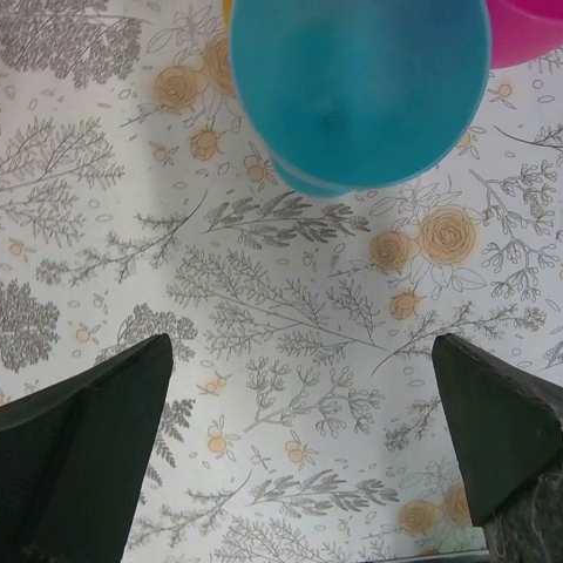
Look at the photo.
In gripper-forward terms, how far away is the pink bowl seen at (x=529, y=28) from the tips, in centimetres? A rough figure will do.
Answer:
Along the gripper's pointing direction, the pink bowl seen at (x=529, y=28) lies ahead of the fingertips by 8 centimetres.
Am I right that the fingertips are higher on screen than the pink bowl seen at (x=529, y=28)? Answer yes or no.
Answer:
No.
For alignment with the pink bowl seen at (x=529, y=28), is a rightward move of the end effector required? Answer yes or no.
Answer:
Yes
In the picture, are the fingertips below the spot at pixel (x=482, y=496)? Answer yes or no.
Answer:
No.
